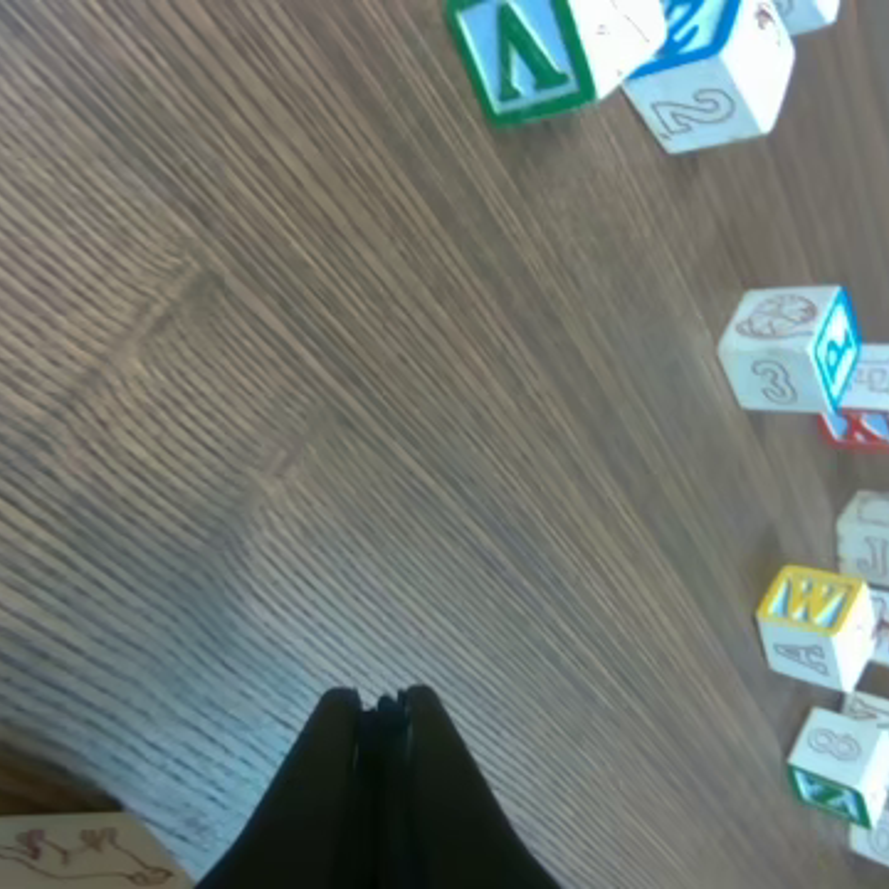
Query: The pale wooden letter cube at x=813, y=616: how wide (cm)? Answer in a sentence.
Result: The width across the pale wooden letter cube at x=813, y=616 works out to 4.1cm.
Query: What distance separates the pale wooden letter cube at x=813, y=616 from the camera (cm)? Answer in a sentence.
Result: The z-distance from the camera to the pale wooden letter cube at x=813, y=616 is 28.7cm.
